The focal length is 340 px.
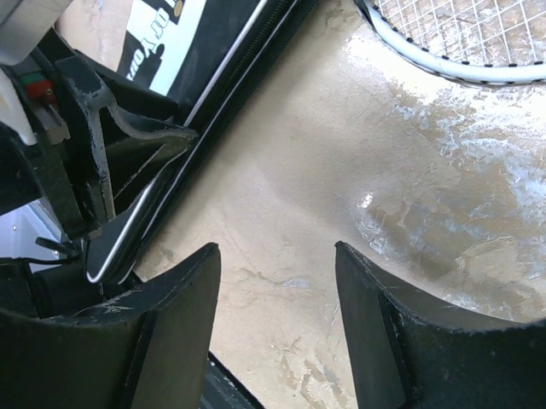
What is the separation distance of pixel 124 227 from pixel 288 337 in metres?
0.17

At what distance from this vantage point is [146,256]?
0.35 meters

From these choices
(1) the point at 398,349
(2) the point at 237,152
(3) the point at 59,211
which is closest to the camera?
(1) the point at 398,349

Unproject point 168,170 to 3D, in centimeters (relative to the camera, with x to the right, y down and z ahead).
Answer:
(-8.7, -3.0, 26.2)

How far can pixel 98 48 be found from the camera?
35.8 centimetres

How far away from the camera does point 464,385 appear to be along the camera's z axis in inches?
2.02

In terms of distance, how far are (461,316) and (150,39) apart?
0.867ft

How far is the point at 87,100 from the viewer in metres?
0.11

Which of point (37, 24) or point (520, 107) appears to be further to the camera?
point (520, 107)

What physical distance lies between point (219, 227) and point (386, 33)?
18.4cm

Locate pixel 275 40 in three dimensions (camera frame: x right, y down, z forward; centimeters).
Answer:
(-0.3, -10.2, 20.1)

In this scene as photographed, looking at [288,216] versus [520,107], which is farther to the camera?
[288,216]

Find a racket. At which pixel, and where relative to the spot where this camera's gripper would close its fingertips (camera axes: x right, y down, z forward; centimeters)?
(444, 64), offset (8.3, -9.0, 1.6)

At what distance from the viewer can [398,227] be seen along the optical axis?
0.19 metres

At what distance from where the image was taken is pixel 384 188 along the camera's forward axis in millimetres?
195

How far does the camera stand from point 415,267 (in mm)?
190

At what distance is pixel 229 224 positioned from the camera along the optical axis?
274 mm

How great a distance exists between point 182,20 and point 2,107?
0.491 ft
